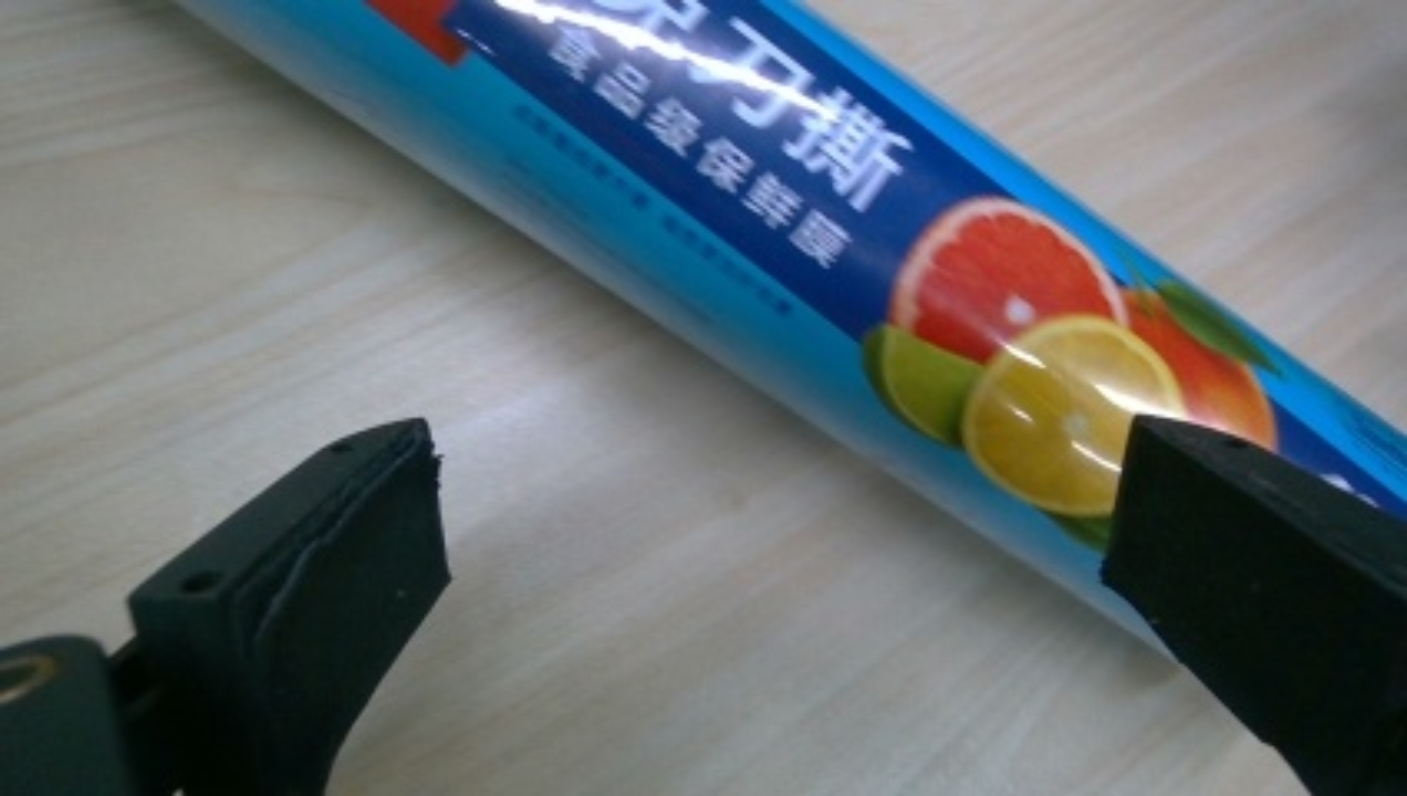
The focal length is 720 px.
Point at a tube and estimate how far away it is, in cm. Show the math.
Location: (681, 134)
Opposite edges: (724, 364), (907, 87)
Span in pixels = √((907 − 724)² + (364 − 87)²) = 332 px
Actual span ≈ 5.3 cm
Depth = focal length × actual span / span in pixels = 720 × 5.3 / 332 = 11.5 cm
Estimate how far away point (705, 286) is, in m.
0.120
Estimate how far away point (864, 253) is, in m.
0.114
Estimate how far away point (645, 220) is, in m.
0.117
